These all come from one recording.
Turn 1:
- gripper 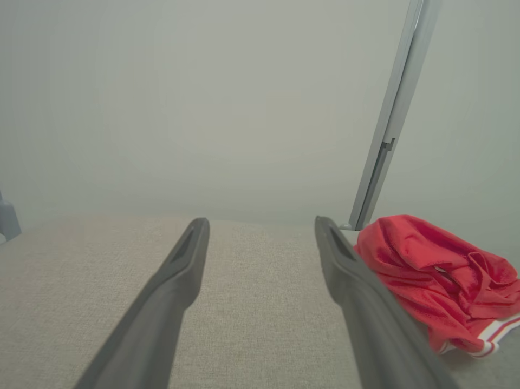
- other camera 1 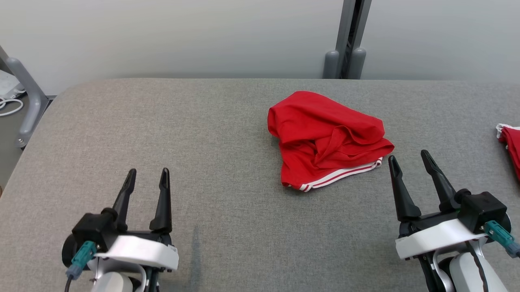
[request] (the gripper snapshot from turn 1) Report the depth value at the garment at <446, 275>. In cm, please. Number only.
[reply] 28.7
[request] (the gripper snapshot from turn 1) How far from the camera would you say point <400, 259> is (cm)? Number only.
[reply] 28.5
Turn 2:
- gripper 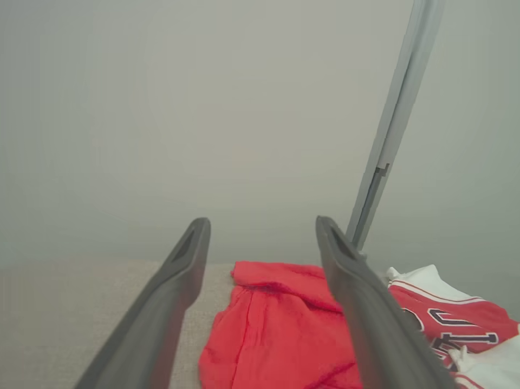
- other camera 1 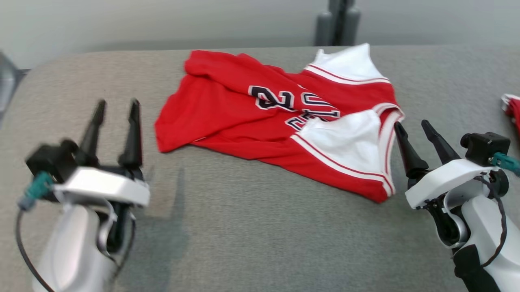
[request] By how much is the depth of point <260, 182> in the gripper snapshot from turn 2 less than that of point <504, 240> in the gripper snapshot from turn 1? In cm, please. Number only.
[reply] 19.9
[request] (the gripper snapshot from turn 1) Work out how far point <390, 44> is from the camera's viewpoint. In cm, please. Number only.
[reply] 59.9
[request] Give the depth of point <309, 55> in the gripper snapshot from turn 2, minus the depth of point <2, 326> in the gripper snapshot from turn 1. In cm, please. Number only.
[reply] 29.5
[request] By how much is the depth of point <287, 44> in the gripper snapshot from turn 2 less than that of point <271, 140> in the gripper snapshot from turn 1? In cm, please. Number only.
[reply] 15.3
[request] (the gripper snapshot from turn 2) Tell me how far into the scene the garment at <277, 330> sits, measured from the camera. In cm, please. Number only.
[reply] 28.7
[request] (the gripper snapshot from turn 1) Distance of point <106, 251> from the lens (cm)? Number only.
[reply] 35.5
